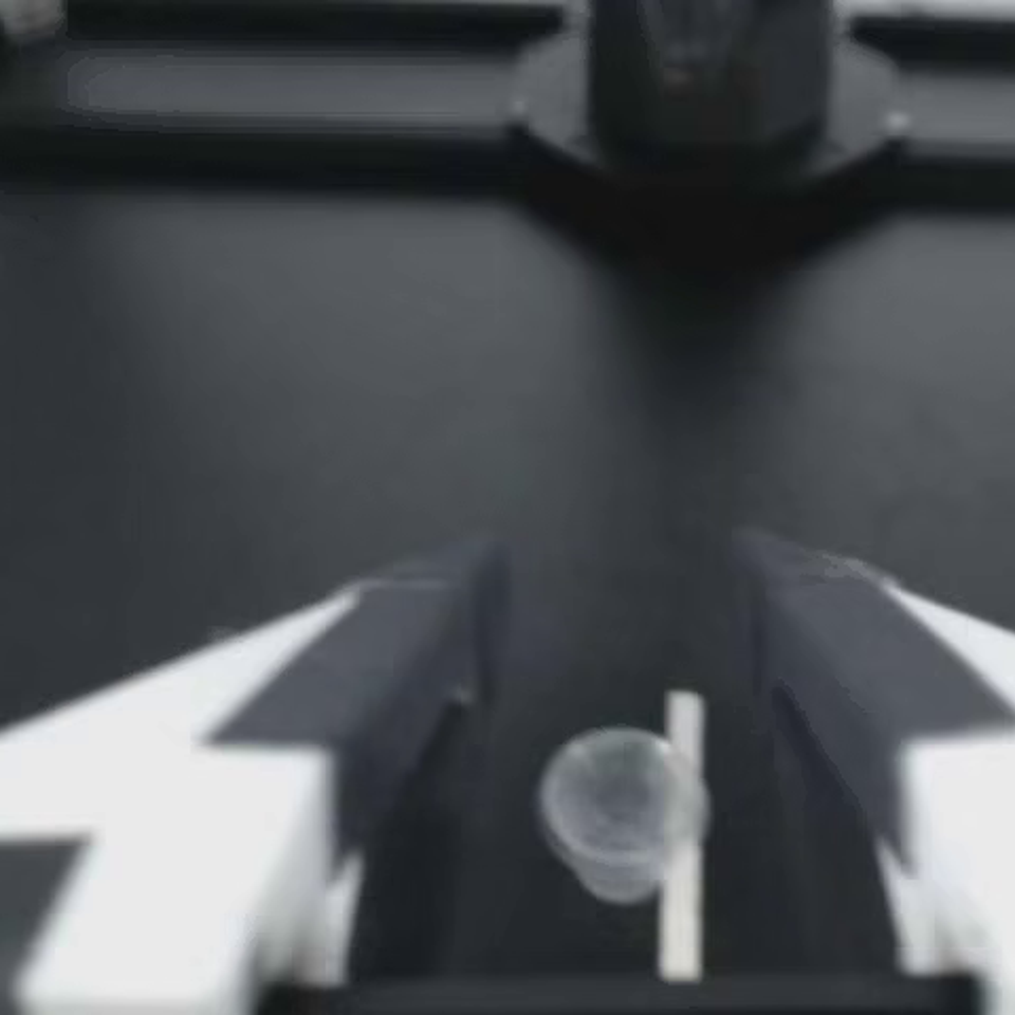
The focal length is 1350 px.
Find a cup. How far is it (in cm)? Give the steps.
Position in the image: (622, 808)
Edges: (565, 863), (677, 751)
Size in the image = √((677 - 565)² + (863 - 751)²) = 158 px
True size ≈ 4.3 cm
Distance from the camera = focal length × true size / size in the image = 1350 × 4.3 / 158 = 36.7 cm
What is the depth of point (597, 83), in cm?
66.6
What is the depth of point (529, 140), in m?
0.681
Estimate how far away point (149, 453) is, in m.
0.527
